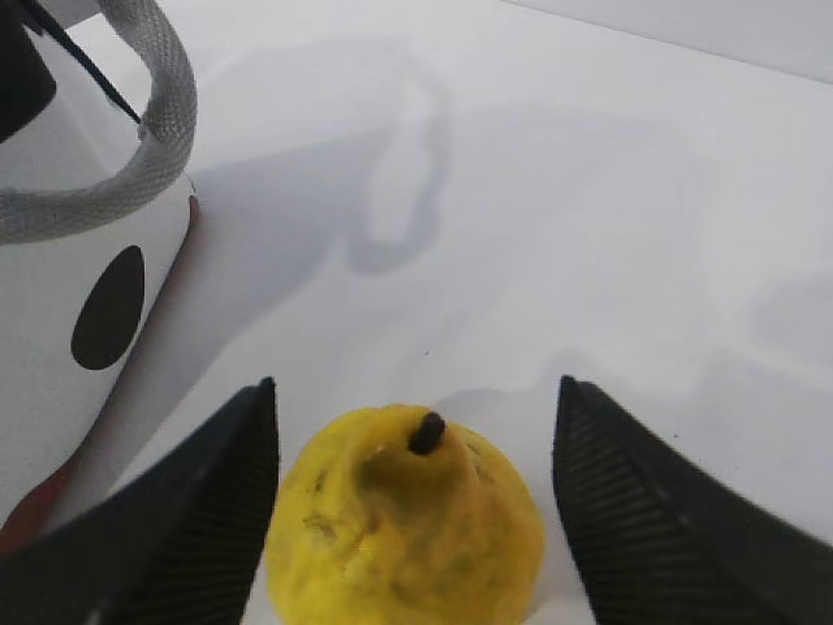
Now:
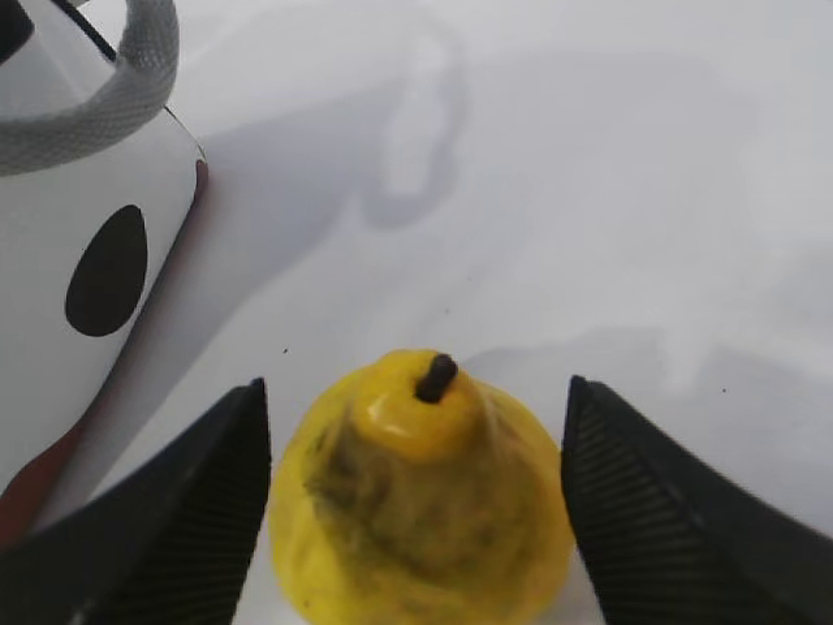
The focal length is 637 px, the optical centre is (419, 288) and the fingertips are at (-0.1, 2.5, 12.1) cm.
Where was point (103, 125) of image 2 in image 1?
[129, 195]
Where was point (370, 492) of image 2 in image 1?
[365, 528]
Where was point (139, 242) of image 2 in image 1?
[138, 279]
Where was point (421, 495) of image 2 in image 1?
[410, 531]
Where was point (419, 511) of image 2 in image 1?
[409, 545]
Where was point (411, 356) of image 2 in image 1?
[405, 412]
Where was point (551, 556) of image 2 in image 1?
[518, 584]
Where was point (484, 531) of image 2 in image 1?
[463, 563]
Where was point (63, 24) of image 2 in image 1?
[82, 80]
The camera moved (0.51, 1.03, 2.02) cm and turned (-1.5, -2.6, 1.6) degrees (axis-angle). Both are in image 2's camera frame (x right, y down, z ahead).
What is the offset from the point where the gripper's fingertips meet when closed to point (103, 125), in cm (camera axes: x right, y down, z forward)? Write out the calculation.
In image 1: (129, 195)
Lens distortion: small
With the camera's turn undone = (129, 195) rotated by (1.5, 2.6, -1.6) degrees = (159, 187)
Disparity in y = 187 − 125 = 62 px
Pixels from centre = 187 − 288 = -101 px
Depth = (focal length × move down − pixels from centre × move ahead) ÷ disparity = (637 × 1.03 − (-101) × 2.02) ÷ 62 = (656.11 − (-204.02)) ÷ 62 = 860.13 ÷ 62 = 13.9 cm
Right of the camera = (x − centre x) × depth ÷ focal length = (103 − 419) × 13.9 ÷ 637 = -6.9 cm
Down from the camera = (y − centre y) × depth ÷ focal length = (125 − 288) × 13.9 ÷ 637 = -3.6 cm
Offset = (right, down, depth) − fingertips = (-6.9, -3.6, 13.9) − (-0.1, 2.5, 12.1) = (-6.8, -6.1, 1.8) cm
Between the fingers? no
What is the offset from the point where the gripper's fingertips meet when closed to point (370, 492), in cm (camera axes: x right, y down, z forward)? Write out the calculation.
In image 1: (365, 528)
Lens distortion: small
With the camera's turn undone = (365, 528) rotated by (1.5, 2.6, -1.6) degrees = (401, 510)
Disparity in x = 401 − 370 = 31 px
Pixels from centre = 401 − 419 = -18 px
Depth = (focal length × move right − pixels from centre × move ahead) ÷ disparity = (637 × 0.51 − (-18) × 2.02) ÷ 31 = (324.87 − (-36.36)) ÷ 31 = 361.23 ÷ 31 = 11.7 cm
Right of the camera = (x − centre x) × depth ÷ focal length = (370 − 419) × 11.7 ÷ 637 = -0.9 cm
Down from the camera = (y − centre y) × depth ÷ focal length = (492 − 288) × 11.7 ÷ 637 = 3.7 cm
Offset = (right, down, depth) − fingertips = (-0.9, 3.7, 11.7) − (-0.1, 2.5, 12.1) = (-0.8, 1.2, -0.4) cm
Between the fingers? yes
